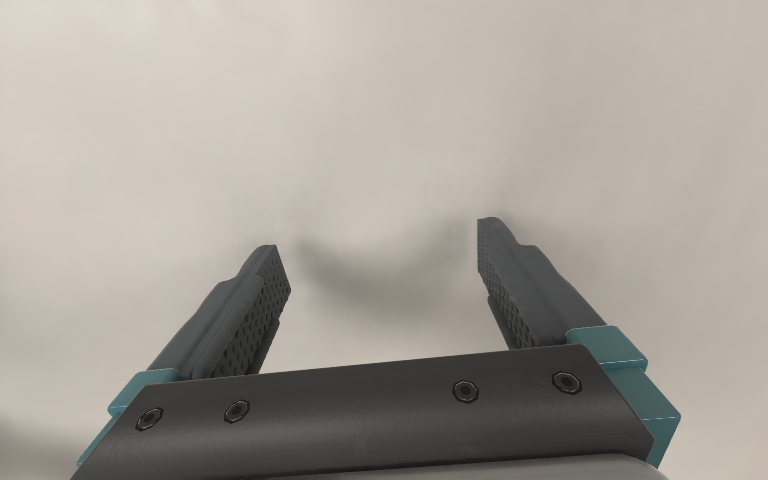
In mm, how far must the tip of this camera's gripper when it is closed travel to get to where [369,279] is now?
35

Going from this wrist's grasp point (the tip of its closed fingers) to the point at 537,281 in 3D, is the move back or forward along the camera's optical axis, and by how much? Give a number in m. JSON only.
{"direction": "back", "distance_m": 0.057}

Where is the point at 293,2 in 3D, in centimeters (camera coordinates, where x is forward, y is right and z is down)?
(12.4, -3.6, -9.4)

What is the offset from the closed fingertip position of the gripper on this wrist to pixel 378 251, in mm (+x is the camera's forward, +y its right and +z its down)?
(22, 0, -2)

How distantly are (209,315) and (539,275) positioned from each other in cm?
10.8

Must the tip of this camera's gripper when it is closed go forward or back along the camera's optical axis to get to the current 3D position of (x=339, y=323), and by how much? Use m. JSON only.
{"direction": "forward", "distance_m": 0.046}

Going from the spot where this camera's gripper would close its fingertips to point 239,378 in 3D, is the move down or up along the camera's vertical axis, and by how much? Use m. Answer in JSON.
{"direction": "down", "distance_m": 0.021}

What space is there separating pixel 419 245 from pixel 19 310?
253mm

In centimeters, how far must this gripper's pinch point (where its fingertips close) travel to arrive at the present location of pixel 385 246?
2.1

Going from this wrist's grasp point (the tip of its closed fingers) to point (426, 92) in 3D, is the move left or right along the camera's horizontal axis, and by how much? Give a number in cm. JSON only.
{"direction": "right", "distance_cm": 2.1}

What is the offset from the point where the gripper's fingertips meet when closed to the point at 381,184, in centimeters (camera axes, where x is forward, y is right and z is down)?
(0.4, 0.1, -3.6)

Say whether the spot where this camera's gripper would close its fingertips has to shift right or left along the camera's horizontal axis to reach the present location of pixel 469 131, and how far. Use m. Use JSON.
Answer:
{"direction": "right", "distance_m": 0.042}

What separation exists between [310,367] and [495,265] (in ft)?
0.53

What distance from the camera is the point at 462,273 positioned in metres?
0.18

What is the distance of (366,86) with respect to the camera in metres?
0.14

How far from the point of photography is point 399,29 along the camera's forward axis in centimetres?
12.8

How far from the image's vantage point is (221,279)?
0.18m

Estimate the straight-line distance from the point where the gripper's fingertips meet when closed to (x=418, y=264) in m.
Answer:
0.03

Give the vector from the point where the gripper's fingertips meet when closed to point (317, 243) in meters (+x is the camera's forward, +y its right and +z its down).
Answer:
(0.020, -0.034, -0.006)

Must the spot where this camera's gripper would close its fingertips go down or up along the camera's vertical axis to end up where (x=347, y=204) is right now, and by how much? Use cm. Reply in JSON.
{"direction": "up", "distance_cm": 2.7}
